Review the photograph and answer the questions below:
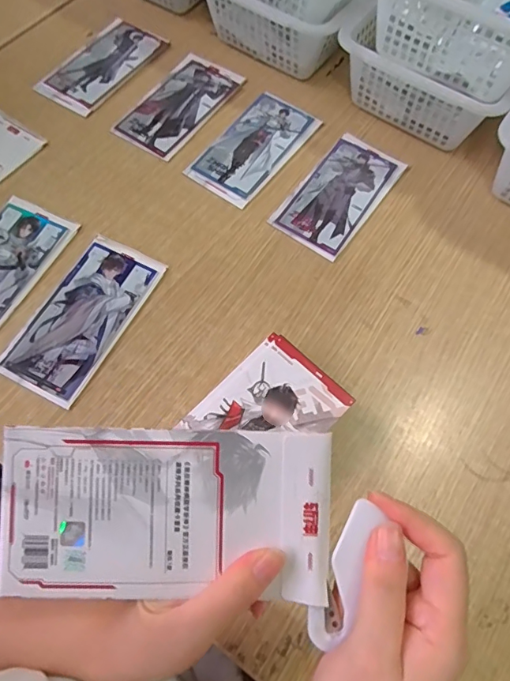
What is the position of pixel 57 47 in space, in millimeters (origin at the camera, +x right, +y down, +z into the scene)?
(-261, -387, 608)

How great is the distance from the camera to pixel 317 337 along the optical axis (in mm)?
439

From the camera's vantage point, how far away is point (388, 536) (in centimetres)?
22.0

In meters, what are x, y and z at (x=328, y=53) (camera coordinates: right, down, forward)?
(0.095, -0.370, 0.595)

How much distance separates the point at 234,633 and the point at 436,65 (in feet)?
1.806

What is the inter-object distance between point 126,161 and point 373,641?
49.6cm

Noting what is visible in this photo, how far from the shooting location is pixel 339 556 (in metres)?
0.228

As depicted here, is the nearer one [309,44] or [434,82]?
[434,82]

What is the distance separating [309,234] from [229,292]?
0.110m

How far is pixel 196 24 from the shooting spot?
63.2 cm

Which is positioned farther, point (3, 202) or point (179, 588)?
point (3, 202)

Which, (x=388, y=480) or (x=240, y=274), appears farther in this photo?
(x=240, y=274)

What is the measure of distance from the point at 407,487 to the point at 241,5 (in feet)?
1.821

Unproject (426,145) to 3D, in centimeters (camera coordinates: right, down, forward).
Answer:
(20.5, -23.2, 55.0)

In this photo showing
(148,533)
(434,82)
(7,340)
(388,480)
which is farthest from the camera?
(434,82)

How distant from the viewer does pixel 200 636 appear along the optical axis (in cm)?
21.9

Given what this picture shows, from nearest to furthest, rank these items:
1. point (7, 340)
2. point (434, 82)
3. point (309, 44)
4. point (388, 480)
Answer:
point (388, 480) → point (7, 340) → point (434, 82) → point (309, 44)

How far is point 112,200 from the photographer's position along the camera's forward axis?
49.4 centimetres

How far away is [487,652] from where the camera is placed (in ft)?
1.110

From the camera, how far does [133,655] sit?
22.8 centimetres

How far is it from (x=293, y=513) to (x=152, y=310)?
27.1 cm

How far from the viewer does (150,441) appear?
0.229 meters

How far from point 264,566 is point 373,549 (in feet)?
0.172
